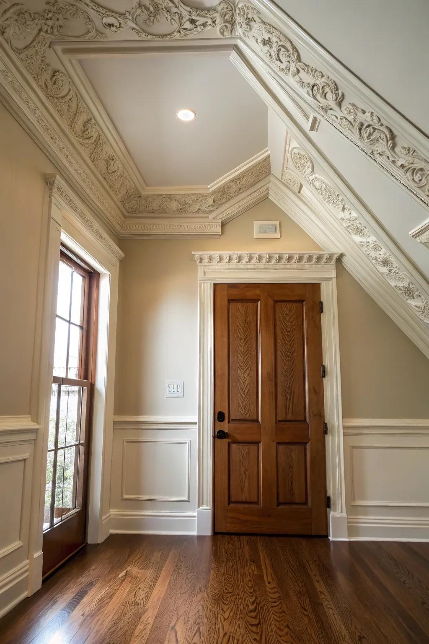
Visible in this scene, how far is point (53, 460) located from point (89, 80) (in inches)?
89.0

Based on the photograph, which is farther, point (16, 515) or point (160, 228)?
point (160, 228)

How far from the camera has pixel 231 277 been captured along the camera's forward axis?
375 cm

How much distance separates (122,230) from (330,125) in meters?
2.11

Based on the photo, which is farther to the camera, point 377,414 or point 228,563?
point 377,414

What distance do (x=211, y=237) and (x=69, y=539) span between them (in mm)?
2606

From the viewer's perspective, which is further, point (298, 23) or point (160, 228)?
point (160, 228)

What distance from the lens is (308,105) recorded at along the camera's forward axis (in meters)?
2.40

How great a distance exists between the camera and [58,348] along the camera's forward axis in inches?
113

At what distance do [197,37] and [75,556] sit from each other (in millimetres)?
3232

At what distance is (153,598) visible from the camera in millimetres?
2326

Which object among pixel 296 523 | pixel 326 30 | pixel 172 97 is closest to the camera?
pixel 326 30

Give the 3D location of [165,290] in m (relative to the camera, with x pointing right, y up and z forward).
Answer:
(-0.43, 0.27, 3.82)

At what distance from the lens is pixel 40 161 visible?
245 cm

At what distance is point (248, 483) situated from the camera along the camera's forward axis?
3.50m

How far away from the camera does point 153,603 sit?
2275 millimetres

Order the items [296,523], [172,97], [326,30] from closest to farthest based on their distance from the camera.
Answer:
[326,30]
[172,97]
[296,523]

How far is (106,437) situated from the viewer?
341cm

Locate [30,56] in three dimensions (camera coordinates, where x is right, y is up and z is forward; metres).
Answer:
(-0.90, 1.29, 2.12)

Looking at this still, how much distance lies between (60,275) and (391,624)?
8.87 feet

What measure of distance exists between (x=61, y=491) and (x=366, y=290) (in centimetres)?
277

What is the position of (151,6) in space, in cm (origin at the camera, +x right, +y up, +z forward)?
(-30, 149, 206)

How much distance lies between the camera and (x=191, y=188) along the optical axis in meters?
3.78
